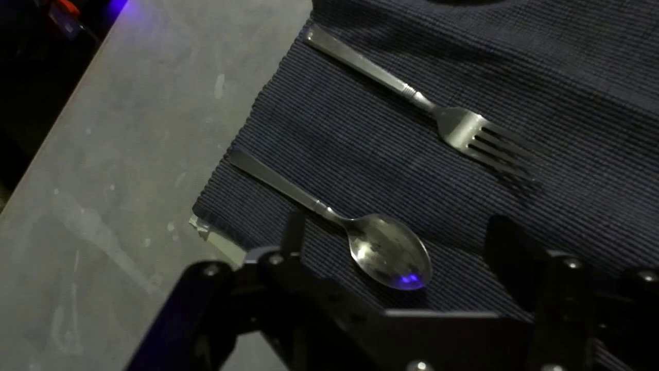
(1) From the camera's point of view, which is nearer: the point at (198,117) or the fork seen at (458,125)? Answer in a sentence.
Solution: It's the fork seen at (458,125).
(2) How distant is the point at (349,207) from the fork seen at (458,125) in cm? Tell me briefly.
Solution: Close to 9.0 cm.
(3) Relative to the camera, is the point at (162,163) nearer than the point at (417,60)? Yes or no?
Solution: No.
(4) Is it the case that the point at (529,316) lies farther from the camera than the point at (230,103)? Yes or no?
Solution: No.
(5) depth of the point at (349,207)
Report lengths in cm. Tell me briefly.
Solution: 26.4 cm, roughly.
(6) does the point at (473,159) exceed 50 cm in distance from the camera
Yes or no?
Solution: No.
